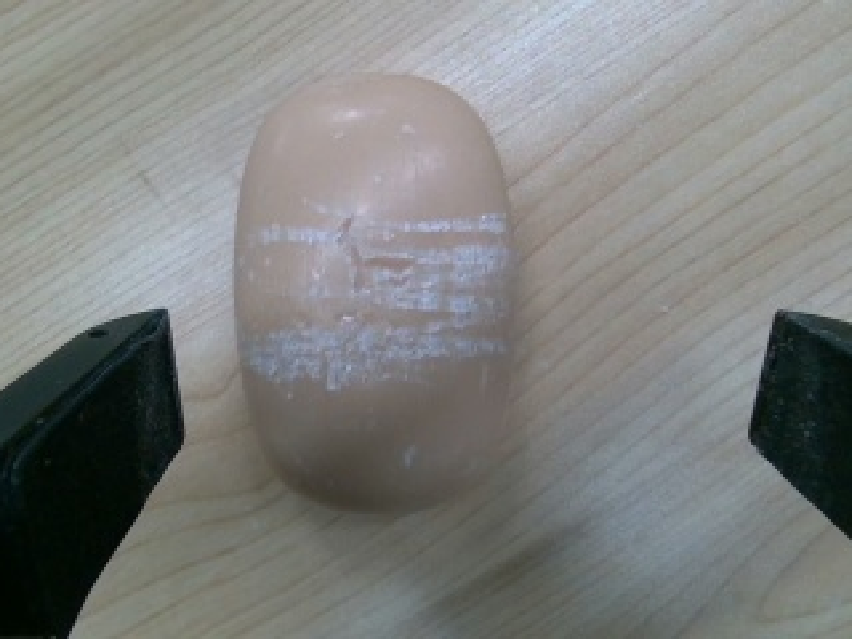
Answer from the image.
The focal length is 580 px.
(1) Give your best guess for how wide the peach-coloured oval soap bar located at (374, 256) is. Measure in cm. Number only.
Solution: 5
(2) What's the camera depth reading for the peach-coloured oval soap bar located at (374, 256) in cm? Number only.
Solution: 11
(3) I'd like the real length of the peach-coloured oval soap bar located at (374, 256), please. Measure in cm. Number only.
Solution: 9
